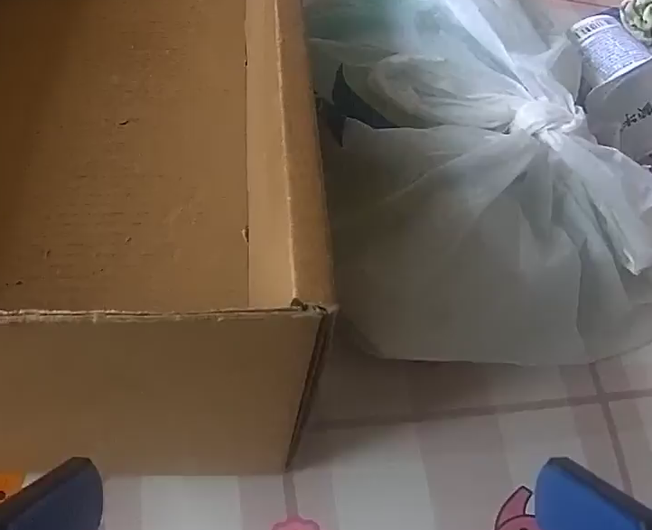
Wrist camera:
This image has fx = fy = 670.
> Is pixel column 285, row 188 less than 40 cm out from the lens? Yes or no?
yes
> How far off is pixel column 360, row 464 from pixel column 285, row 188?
12.7 cm
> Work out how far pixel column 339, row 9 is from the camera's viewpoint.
32.0 cm
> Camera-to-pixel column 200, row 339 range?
16.4 cm
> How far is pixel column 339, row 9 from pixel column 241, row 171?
9.6 cm
